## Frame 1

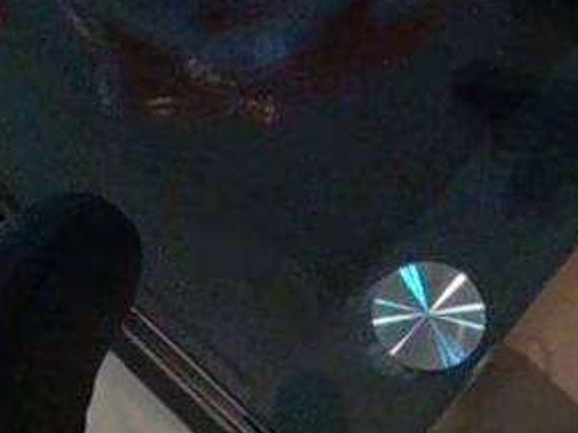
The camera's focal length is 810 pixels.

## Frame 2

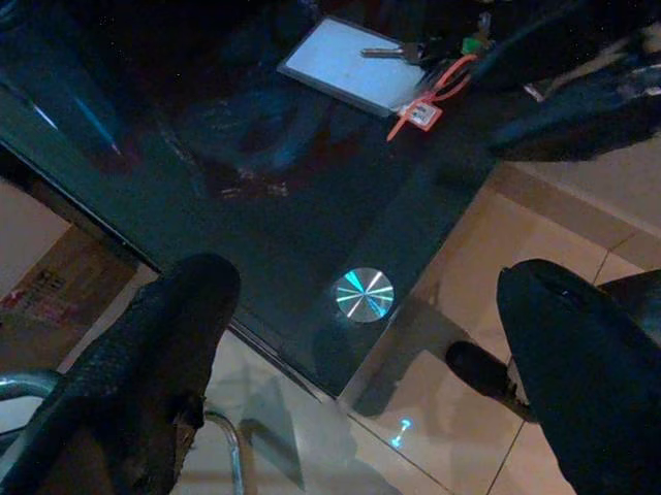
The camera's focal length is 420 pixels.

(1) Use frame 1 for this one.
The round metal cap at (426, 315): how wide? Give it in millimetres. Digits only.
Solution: 30
